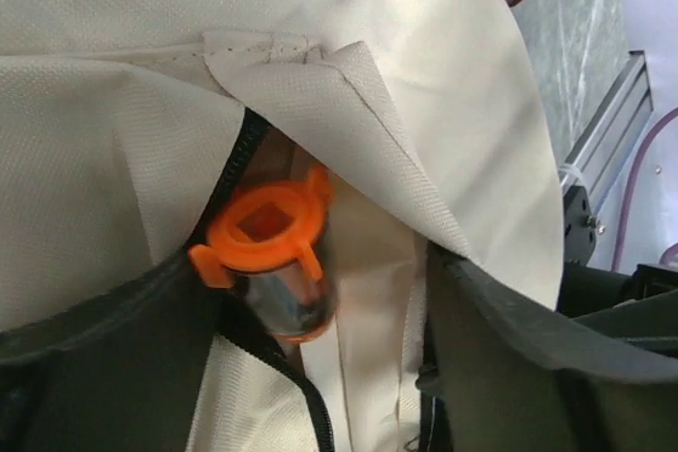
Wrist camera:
**Is the orange cap seen at [270, 246] to your left, gripper-wise? Return a boolean.**
True

